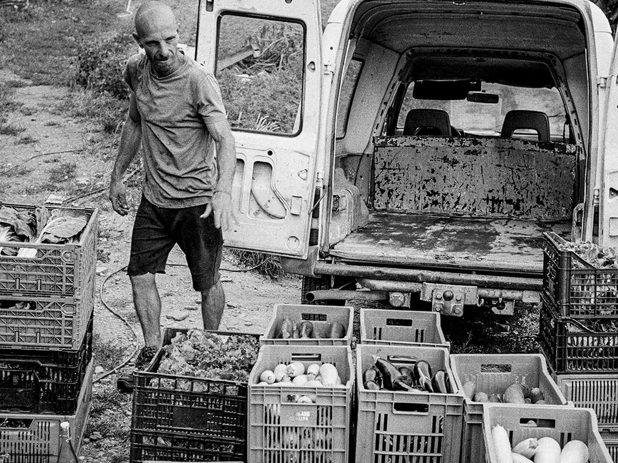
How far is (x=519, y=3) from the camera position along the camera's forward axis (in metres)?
6.44

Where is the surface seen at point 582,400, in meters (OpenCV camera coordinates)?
(1.35, 0.84, 4.72)

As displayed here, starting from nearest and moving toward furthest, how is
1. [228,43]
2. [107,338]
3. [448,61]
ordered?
[107,338] → [448,61] → [228,43]

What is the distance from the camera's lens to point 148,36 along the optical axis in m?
5.34

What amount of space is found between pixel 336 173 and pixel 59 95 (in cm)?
918

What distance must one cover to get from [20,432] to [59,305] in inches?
26.7

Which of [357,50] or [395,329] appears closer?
[395,329]

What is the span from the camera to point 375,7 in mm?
6871

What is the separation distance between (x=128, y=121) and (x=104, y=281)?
2.69 meters

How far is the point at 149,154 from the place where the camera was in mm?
5743

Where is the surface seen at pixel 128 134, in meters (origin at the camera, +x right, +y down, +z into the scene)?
(-1.07, -0.58, 5.91)

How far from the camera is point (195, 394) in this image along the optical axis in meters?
4.60

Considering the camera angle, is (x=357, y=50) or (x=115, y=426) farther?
(x=357, y=50)

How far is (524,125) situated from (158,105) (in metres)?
3.93

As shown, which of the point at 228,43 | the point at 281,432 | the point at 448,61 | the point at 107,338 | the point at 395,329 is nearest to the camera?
the point at 281,432

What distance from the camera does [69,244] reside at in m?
4.64

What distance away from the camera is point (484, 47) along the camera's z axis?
26.2 ft

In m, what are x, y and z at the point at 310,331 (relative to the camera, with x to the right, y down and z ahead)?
(0.01, 0.53, 5.16)

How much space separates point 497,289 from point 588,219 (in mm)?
733

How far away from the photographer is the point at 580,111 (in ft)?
25.2

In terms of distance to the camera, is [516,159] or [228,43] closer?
[516,159]

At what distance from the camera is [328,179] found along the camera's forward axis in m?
6.18

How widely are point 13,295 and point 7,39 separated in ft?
54.1
